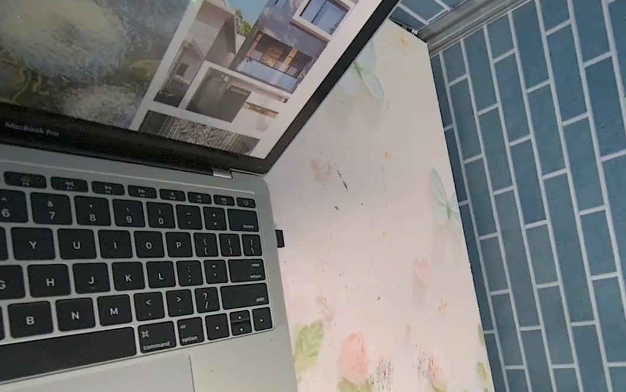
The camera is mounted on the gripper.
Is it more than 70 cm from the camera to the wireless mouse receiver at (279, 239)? No
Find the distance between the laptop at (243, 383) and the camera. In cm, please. 29.8 cm, roughly.
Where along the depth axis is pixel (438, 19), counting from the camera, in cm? 64.2 cm from the camera.
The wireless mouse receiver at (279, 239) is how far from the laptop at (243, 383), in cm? Straight line: 11.6 cm.
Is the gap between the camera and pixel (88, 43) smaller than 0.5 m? Yes
